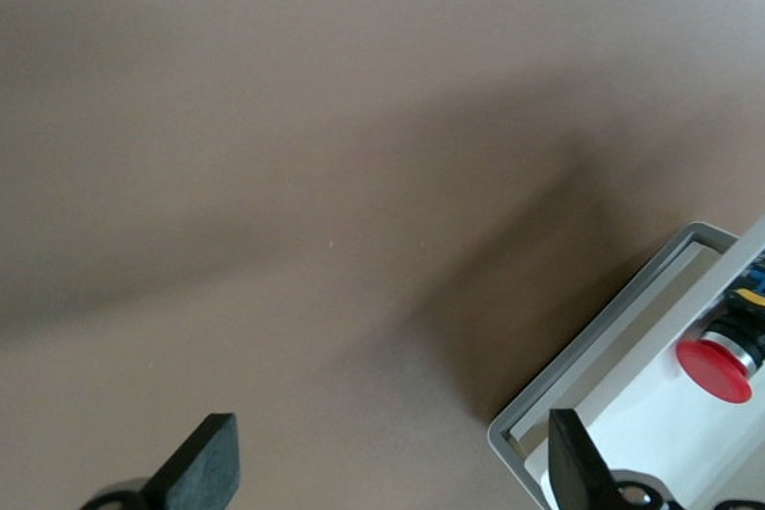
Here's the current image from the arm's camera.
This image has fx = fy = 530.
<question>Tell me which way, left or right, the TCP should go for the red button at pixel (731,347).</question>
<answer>Should be right.</answer>
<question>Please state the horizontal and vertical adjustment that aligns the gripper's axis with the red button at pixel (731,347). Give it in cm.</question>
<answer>The gripper should go 19.4 centimetres right and 2.7 centimetres down.</answer>
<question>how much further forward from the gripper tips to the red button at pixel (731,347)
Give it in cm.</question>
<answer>15.2 centimetres or so.</answer>
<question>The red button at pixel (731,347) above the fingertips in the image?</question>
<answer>Yes.</answer>
